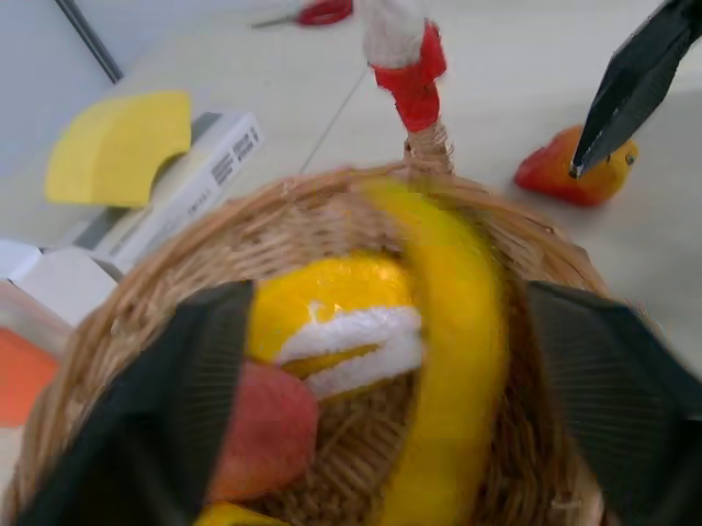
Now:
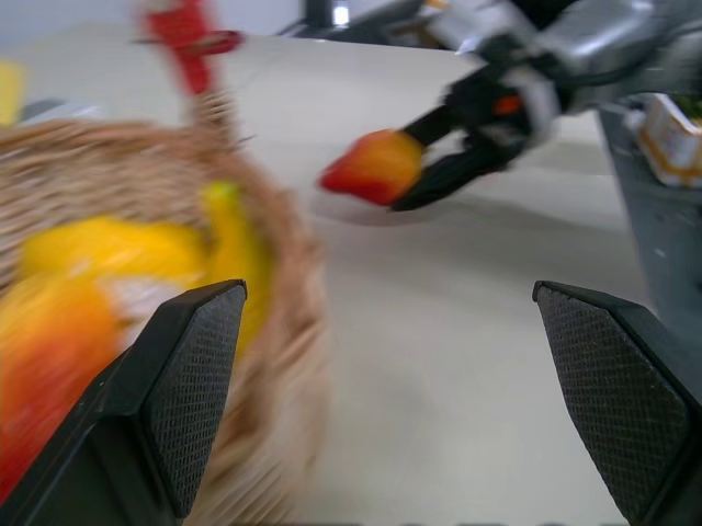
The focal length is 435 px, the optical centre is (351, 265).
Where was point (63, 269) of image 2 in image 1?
[289, 326]
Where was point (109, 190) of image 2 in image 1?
[309, 237]
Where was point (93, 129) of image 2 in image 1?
[295, 187]
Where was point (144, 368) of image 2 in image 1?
on the gripper
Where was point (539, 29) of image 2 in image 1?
out of view
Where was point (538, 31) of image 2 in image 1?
out of view
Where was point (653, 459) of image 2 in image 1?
on the gripper
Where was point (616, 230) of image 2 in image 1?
out of view
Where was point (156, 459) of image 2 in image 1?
on the gripper
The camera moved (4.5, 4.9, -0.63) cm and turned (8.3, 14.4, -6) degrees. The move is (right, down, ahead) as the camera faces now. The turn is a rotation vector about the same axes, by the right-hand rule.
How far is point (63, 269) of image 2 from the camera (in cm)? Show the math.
In image 1: (289, 326)
Lens distortion: small
With the camera's turn undone = (289, 326) rotated by (-8.3, -14.4, 6) degrees = (156, 386)
Disparity in y = 386 - 269 = 117 px
Pixels from centre = 386 - 265 = 121 px
Depth = (focal length * move down - pixels from centre * move ahead) / disparity = (435 * 4.9 - 121 * (-0.63)) / 117 = (2131.5 - (-76.23)) / 117 = 2207.73 / 117 = 18.9 cm
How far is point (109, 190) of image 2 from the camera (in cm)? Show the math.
In image 1: (309, 237)
Lens distortion: small
With the camera's turn undone = (309, 237) rotated by (-8.3, -14.4, 6) degrees = (193, 290)
Disparity in y = 290 - 190 = 100 px
Pixels from centre = 290 - 265 = 25 px
Depth = (focal length * move down - pixels from centre * move ahead) / disparity = (435 * 4.9 - 25 * (-0.63)) / 100 = (2131.5 - (-15.75)) / 100 = 2147.25 / 100 = 21.5 cm
